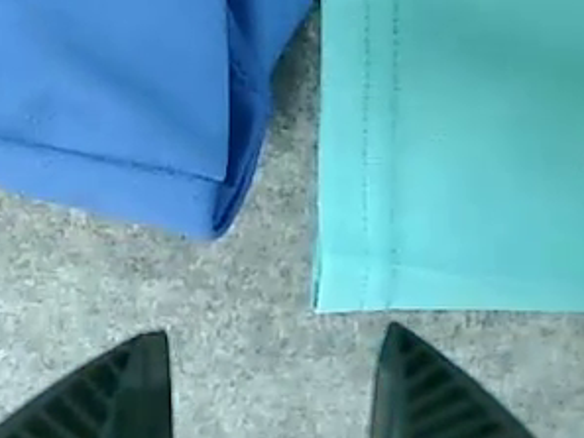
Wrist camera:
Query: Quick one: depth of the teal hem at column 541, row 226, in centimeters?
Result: About 22.4 cm.
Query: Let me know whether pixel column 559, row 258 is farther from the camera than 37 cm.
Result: no
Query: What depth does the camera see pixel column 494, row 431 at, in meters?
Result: It's 0.109 m away.
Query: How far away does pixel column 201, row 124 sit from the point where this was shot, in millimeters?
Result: It's 172 mm away.
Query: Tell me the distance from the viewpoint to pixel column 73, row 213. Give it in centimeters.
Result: 22.5 cm, roughly.
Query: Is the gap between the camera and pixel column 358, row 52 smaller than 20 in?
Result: yes
